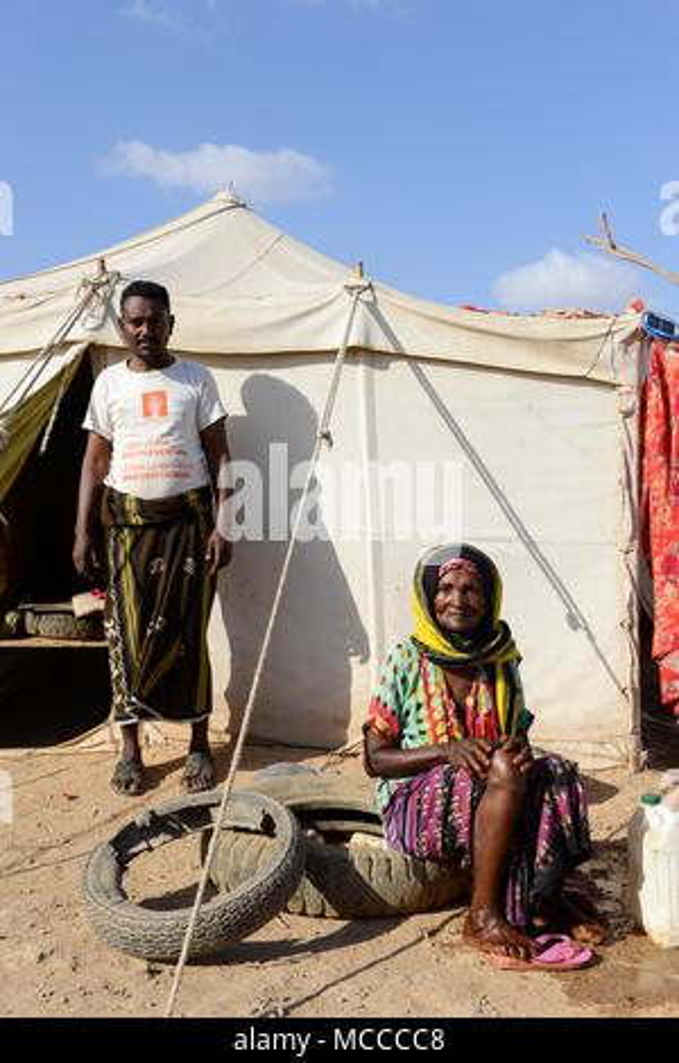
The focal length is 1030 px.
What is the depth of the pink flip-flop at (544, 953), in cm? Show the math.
Endpoints: (489, 954), (594, 953)
Real size ~ 28.2 cm
Size in the image = sqrt((594 - 489)**2 + (954 - 953)**2) = 105 px
Distance = focal length * real size / size in the image = 1030 * 28.2 / 105 = 276.6 cm
